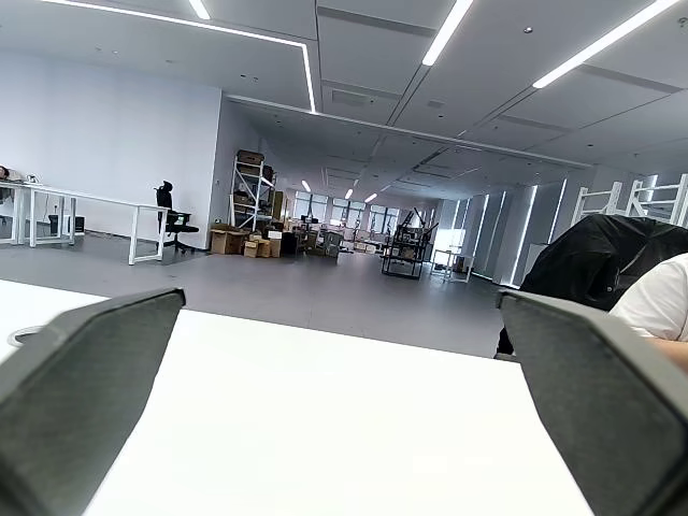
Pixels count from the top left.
> Of pixel [617, 305] and pixel [15, 346], which sits deeper in the scene?
pixel [617, 305]
> Find the depth of pixel [664, 333]. Use centimeters. Roughly is fine. Spell it out.
sixty-eight centimetres
> Is it pixel [584, 297] or pixel [676, 294] that's farther from the camera?
pixel [584, 297]
> Give the depth of pixel [611, 229] relative to the camera. Use centimeters. Roughly is fine. Spell it out.
one hundred seven centimetres
